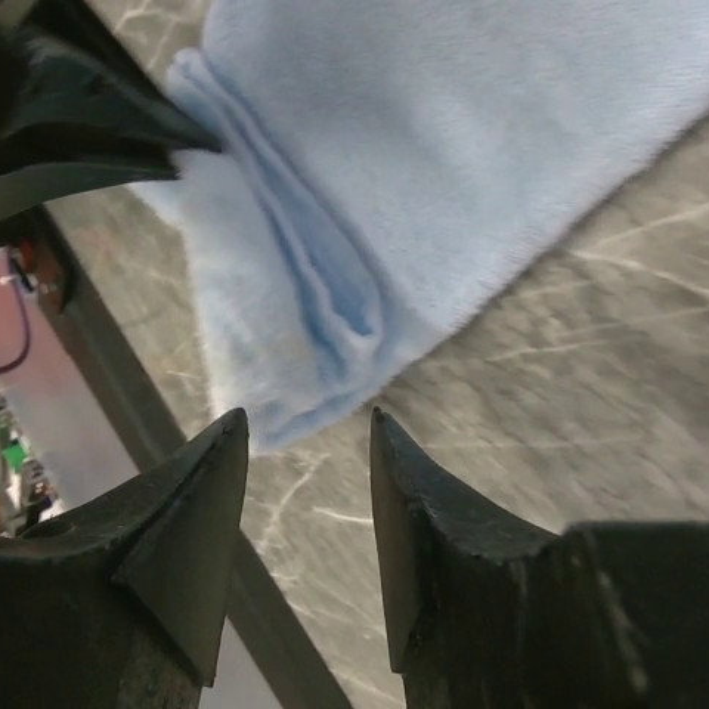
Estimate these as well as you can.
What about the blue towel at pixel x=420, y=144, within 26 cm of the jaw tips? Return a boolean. True
